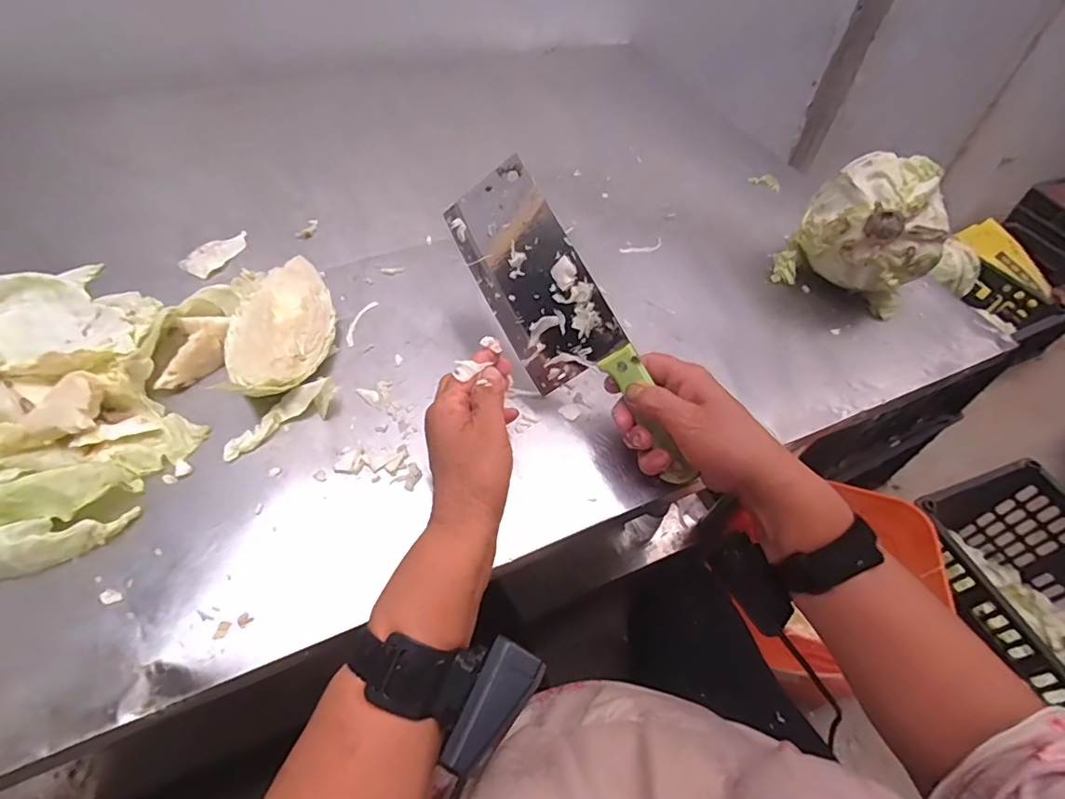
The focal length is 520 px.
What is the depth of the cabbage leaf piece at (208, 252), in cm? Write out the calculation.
Endpoints: (187, 272), (246, 232)
True size: about 7.4 cm
Size in pixels = sqrt((246 - 187)^2 + (272 - 232)^2) = 71 px
Distance = focal length * true size / size in pixels = 520 * 7.4 / 71 = 54.2 cm
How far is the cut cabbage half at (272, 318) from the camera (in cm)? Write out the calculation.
Endpoints: (285, 262), (284, 392)
True size: about 11.0 cm
Size in pixels = sqrt((285 - 284)^2 + (392 - 262)^2) = 130 px
Distance = focal length * true size / size in pixels = 520 * 11.0 / 130 = 44.0 cm
